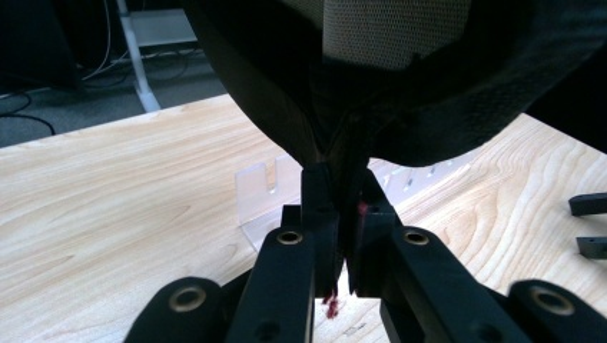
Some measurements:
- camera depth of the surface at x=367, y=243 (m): 0.08
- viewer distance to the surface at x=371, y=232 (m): 0.08
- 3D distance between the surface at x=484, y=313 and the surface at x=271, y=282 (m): 0.04
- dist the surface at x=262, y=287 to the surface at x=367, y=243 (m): 0.03
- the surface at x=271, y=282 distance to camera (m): 0.06
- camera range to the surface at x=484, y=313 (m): 0.05
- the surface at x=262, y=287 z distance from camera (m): 0.06
